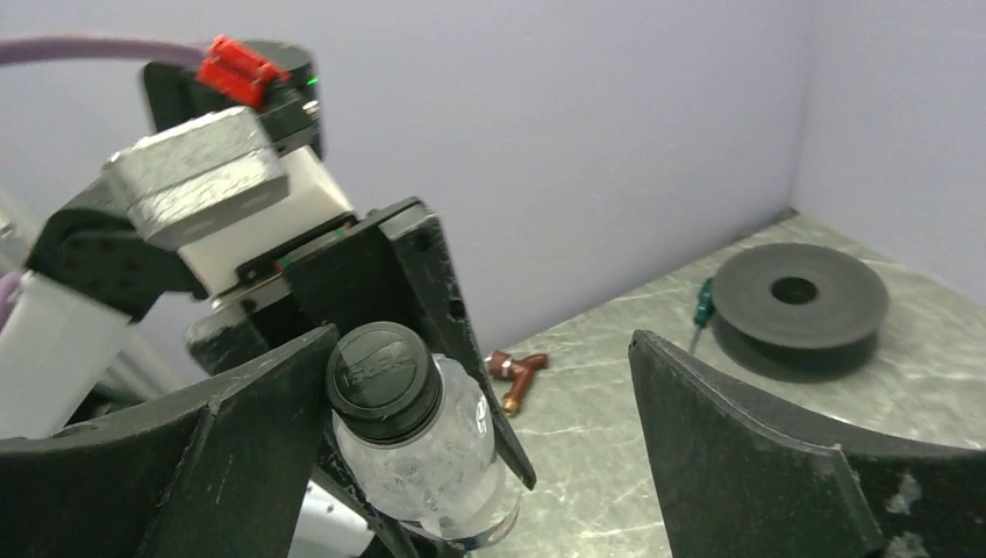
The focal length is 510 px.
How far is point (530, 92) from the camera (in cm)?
62.4
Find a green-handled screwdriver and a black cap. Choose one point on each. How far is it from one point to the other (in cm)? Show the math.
Green-handled screwdriver: at (707, 308), depth ≈ 72.0 cm
Black cap: at (381, 374), depth ≈ 13.5 cm
Gap across the image ≈ 32.7 cm
Depth gap = 72.0 - 13.5 = 58.5 cm
Straight-line distance = √(gap across the image² + depth gap²) = √(32.7² + 58.5²) = 67.0 cm
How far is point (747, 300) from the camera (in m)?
0.65
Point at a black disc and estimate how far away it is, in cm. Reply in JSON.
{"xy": [799, 295], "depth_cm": 65.7}
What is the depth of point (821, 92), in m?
0.74
